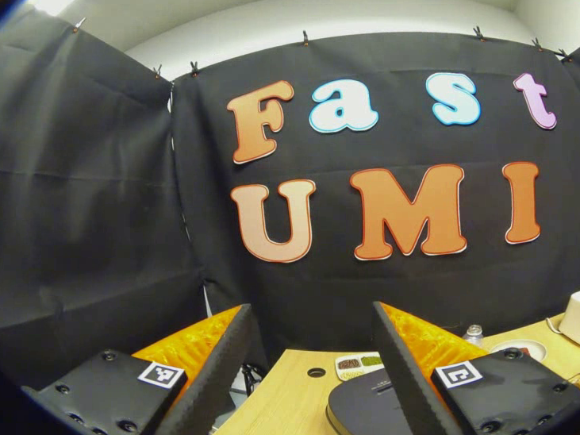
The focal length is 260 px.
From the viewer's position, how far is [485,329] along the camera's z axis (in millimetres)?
624

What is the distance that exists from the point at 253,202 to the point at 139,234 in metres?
0.426

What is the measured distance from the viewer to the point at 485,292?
2.072ft

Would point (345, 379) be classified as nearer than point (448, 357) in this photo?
No

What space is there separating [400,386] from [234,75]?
3.801 feet

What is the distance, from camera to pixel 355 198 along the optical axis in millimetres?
754

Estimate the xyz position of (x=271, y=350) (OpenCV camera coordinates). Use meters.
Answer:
(-0.094, 0.693, 1.018)

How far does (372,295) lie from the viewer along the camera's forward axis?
0.759 m

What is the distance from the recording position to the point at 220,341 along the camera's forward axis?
10.3cm

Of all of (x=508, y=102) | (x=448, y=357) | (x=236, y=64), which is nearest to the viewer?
(x=448, y=357)

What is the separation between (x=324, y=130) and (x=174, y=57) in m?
1.040

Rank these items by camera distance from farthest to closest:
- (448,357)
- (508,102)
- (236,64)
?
(236,64) > (508,102) > (448,357)

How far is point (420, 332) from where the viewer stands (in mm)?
99

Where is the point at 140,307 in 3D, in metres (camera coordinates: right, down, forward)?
(-0.485, 0.332, 0.667)

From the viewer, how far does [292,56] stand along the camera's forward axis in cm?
82.5

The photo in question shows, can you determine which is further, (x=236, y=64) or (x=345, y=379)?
(x=236, y=64)

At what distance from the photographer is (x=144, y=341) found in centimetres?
63.0

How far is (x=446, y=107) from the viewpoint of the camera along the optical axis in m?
0.641

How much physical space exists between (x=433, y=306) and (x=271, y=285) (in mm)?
578

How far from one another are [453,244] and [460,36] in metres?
0.946

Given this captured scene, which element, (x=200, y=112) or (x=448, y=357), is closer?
(x=448, y=357)

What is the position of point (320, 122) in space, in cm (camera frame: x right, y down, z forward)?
(10.0, -35.8, 78.8)

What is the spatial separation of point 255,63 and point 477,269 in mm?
1221
